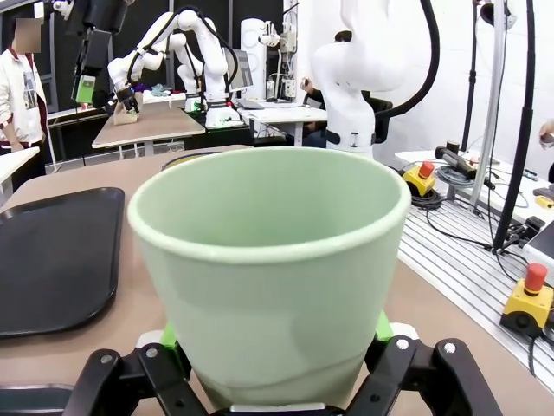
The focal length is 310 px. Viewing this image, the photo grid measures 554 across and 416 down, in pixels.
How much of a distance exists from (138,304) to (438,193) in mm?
859

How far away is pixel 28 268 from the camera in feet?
0.970

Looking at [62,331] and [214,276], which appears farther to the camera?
[62,331]

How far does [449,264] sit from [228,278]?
624mm

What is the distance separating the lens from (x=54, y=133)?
342.5 cm

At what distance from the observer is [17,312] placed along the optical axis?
0.228 meters

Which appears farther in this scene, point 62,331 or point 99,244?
point 99,244

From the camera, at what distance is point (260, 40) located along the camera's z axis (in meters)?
2.588

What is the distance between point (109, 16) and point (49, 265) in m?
0.345

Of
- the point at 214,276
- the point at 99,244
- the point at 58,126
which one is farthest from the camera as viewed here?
the point at 58,126

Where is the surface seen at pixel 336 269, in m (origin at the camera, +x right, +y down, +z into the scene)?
(0.013, 0.012, 0.065)

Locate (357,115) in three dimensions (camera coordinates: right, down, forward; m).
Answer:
(0.180, -0.219, 0.659)

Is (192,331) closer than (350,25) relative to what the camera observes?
Yes

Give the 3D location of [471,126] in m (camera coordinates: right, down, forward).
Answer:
(1.545, -0.689, 2.077)

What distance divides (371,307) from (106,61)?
43.6cm

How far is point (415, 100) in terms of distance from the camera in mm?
638

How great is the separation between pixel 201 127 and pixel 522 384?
5.446 feet

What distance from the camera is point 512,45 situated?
157.0 cm

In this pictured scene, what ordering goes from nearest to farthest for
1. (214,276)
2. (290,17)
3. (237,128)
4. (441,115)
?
(214,276)
(237,128)
(441,115)
(290,17)

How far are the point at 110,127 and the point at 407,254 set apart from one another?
183.3cm

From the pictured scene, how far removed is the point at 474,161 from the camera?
88.4 cm

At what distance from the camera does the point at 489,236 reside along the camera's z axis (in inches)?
25.90

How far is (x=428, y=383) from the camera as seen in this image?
0.090 metres
